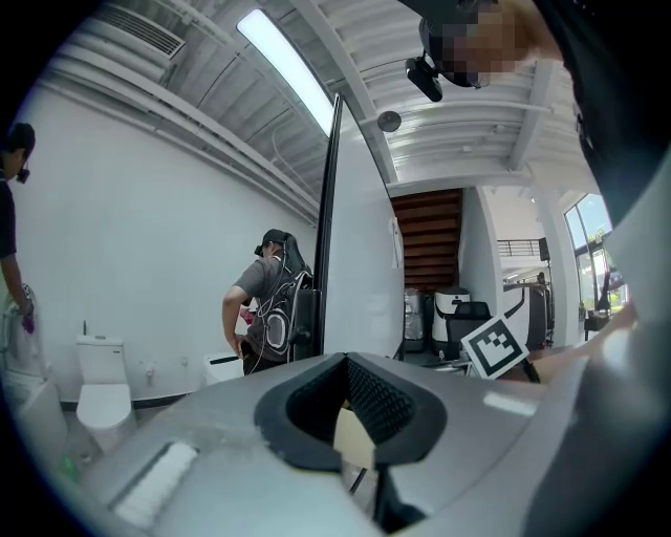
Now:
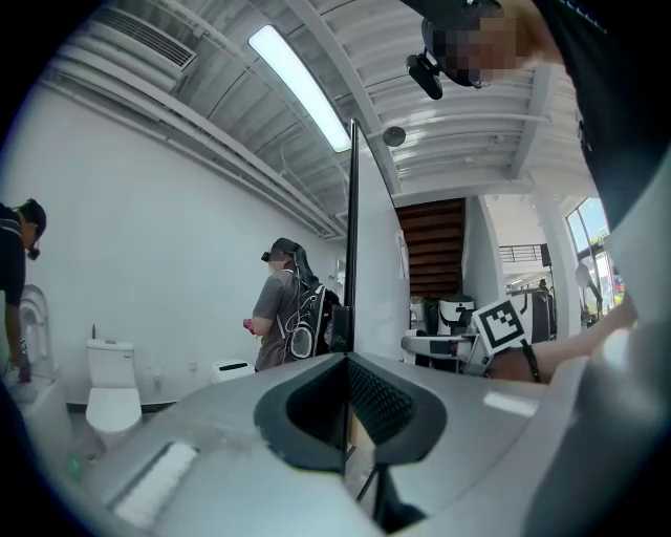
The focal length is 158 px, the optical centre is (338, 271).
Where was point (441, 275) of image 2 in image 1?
[438, 267]
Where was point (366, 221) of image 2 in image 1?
[347, 195]
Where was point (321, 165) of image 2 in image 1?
[314, 152]
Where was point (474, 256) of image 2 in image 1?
[471, 248]
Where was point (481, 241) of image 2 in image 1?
[478, 233]
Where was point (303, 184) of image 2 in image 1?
[296, 172]
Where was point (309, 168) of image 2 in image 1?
[302, 155]
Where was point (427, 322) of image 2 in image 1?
[422, 314]
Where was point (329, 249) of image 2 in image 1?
hidden
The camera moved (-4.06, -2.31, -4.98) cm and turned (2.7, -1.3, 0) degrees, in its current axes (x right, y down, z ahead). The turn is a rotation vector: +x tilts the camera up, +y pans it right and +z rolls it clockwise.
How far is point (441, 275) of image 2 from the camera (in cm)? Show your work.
Same point in image 1: (438, 267)
Lens distortion: too large to triangulate
Depth by eye ≈ 302.1 cm
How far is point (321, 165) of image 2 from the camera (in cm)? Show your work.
Same point in image 1: (314, 152)
Lens distortion: too large to triangulate
Depth by eye ≈ 188.2 cm
